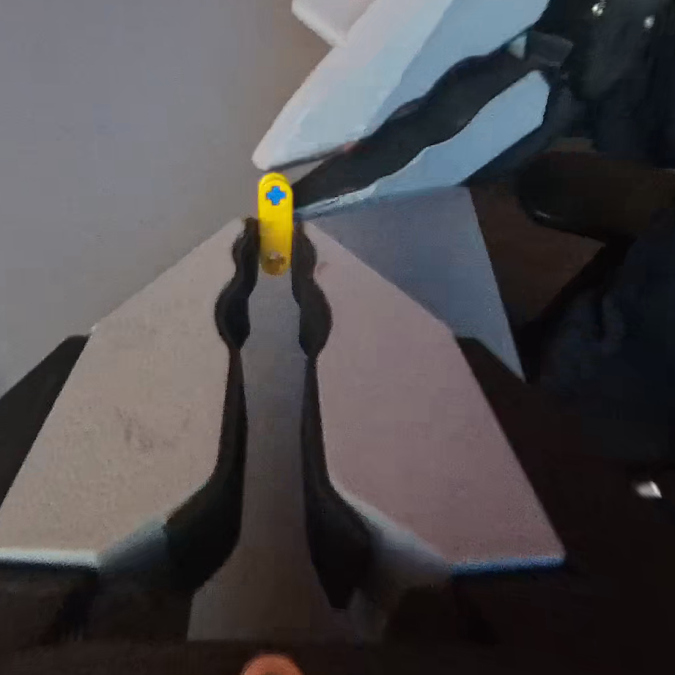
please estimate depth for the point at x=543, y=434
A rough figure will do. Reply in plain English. Measured from the camera, the point at x=543, y=434 is 8 centimeters away.
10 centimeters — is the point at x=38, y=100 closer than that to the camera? no
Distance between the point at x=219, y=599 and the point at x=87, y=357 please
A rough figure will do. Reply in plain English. Going straight from the point at x=219, y=599 to the point at x=87, y=357 covers 10 centimeters.
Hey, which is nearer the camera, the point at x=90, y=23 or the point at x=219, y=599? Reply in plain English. Between the point at x=219, y=599 and the point at x=90, y=23, the nearer to the camera turns out to be the point at x=219, y=599.
